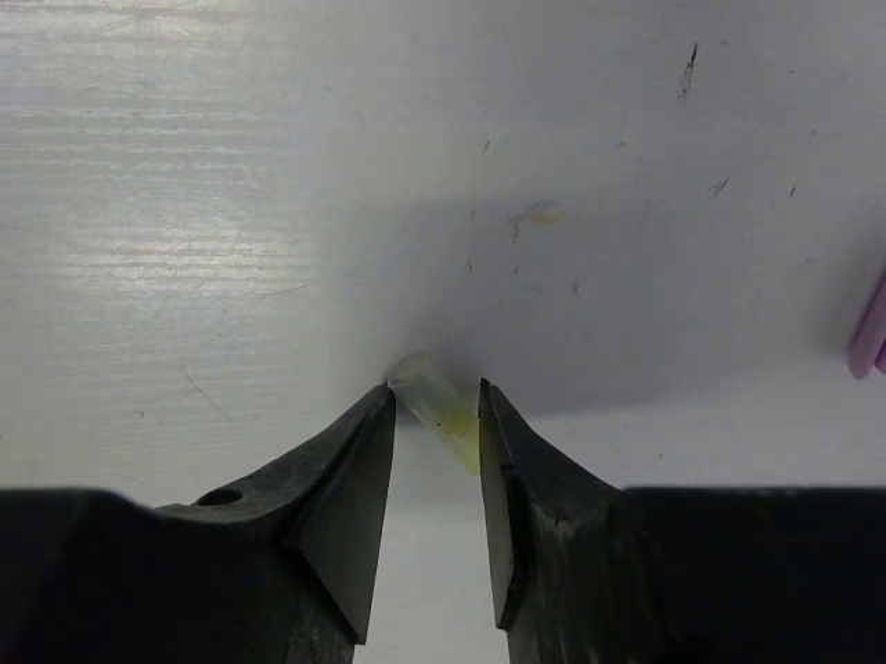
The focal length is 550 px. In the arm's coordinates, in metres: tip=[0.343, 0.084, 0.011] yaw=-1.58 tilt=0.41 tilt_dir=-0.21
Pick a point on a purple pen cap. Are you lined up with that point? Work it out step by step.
Purple pen cap: pixel (863, 346)
Spot straight below the gripper: (434, 392)
Offset right in the image ~ 0.122 m
Offset up in the image ~ 0.009 m
Image right, in the arm's axes = (cos(yaw), sin(yaw)) = (cos(-1.58), sin(-1.58)) = (-0.009, -1.000)
Image up, in the arm's axes = (-sin(yaw), cos(yaw)) = (1.000, -0.009)
Move = offset right * image right + offset up * image up = 0.122 * (-0.009, -1.000) + 0.009 * (1.000, -0.009) = (0.008, -0.122) m
Goal = tip + move = (0.343, 0.084) + (0.008, -0.122) = (0.351, -0.038) m
Distance to move = sqrt(0.008**2 + (-0.122)**2) = 0.122 m
Lined up (within 0.02 m)? 0.122 >= 0.02, so no
